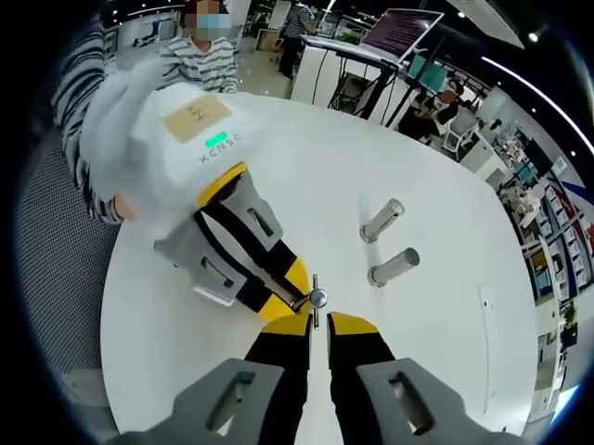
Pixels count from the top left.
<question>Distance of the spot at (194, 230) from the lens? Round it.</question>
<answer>11 cm</answer>
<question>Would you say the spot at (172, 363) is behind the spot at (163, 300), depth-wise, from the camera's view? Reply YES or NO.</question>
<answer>NO</answer>
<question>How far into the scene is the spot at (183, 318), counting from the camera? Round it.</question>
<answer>14 cm</answer>
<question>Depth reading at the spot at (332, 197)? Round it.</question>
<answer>26 cm</answer>
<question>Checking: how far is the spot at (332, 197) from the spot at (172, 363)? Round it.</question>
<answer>27 cm</answer>
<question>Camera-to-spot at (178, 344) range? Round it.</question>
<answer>12 cm</answer>
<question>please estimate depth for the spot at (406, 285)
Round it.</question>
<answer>22 cm</answer>
